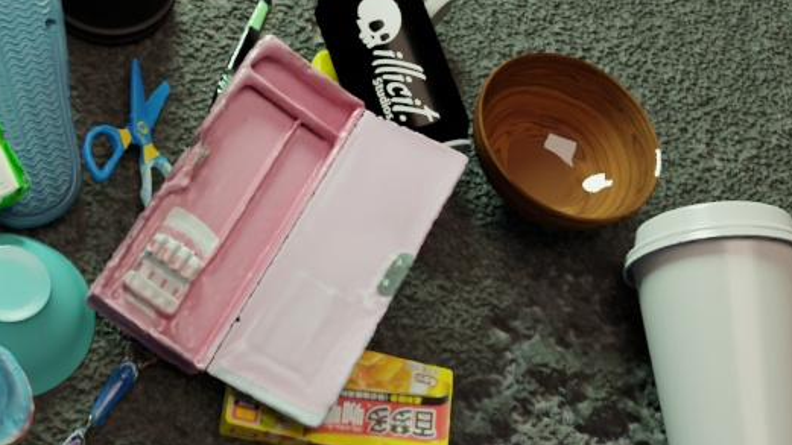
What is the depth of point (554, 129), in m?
1.02
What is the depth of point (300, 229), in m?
0.91
